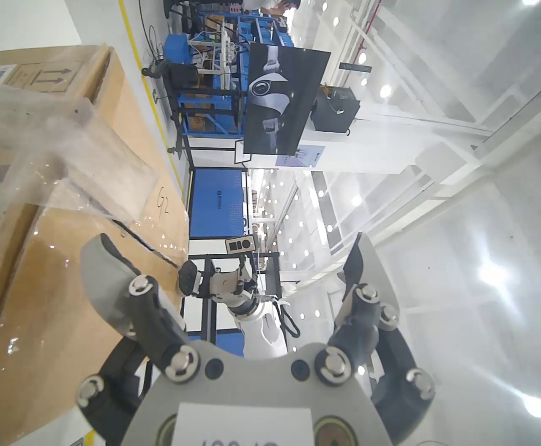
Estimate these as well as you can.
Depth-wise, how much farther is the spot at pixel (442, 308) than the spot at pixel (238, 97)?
6.1 feet
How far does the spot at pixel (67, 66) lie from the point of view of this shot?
0.4 feet
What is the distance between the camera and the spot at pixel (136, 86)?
5.8 feet
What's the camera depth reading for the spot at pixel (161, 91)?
7.8 feet
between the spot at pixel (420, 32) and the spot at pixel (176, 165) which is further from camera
the spot at pixel (420, 32)
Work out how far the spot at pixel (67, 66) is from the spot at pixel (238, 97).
8.9 feet
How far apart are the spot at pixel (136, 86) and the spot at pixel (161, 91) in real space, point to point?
2.4 feet
